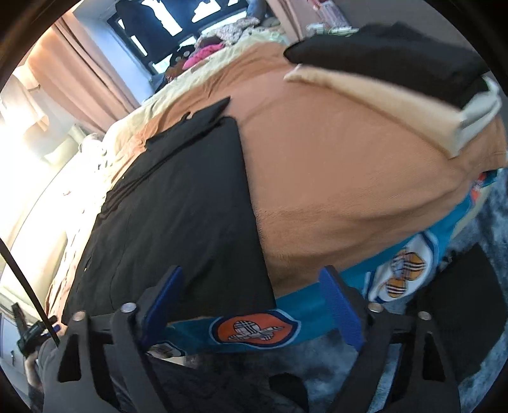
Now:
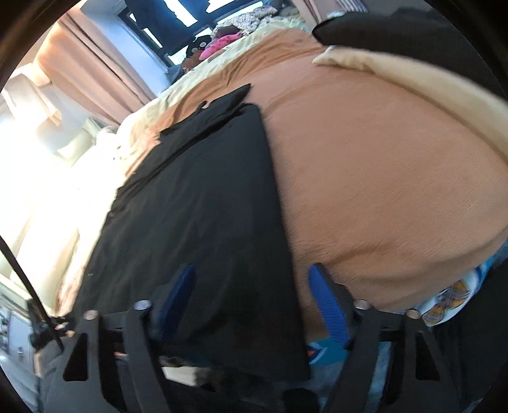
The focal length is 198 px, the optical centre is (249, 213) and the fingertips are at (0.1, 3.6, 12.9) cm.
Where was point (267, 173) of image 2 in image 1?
[241, 180]
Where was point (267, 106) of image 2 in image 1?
[244, 118]
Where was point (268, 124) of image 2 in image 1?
[243, 135]
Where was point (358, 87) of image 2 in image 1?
[318, 101]
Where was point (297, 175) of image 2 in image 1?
[267, 182]
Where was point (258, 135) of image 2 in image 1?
[235, 145]
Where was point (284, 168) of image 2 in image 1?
[255, 176]
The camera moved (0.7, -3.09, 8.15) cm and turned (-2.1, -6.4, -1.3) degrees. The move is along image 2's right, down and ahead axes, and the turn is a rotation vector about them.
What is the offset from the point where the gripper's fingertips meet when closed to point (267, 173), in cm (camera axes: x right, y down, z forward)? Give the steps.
In image 1: (241, 180)
Lens distortion: small
Corrected for the turn = (241, 180) rotated by (2.1, 6.4, 1.3) degrees = (264, 172)
Shift in x = 264 − 267 = -3 px, too small to triangulate
Depth ≈ 18.2 cm
Right of the camera = (x − centre x) × depth / focal length = (267 − 249) × 18.2 / 198 = 1.7 cm
Down from the camera = (y − centre y) × depth / focal length = (173 − 213) × 18.2 / 198 = -3.7 cm
Offset = (right, down, depth) − fingertips = (1.7, -3.7, 18.2) − (0.1, 3.6, 12.9) = (1.6, -7.3, 5.3) cm
Is that point where the fingertips would close? no
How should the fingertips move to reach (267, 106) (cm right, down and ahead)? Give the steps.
In image 1: (244, 118)
Lens distortion: too large to triangulate
Depth ≈ 25.4 cm
Right of the camera ≈ 2.7 cm
Down from the camera ≈ -15.4 cm
Offset = (right, down, depth) − fingertips = (2.7, -15.4, 25.4) − (0.1, 3.6, 12.9) = (2.6, -19.0, 12.5) cm
Is that point where the fingertips would close? no
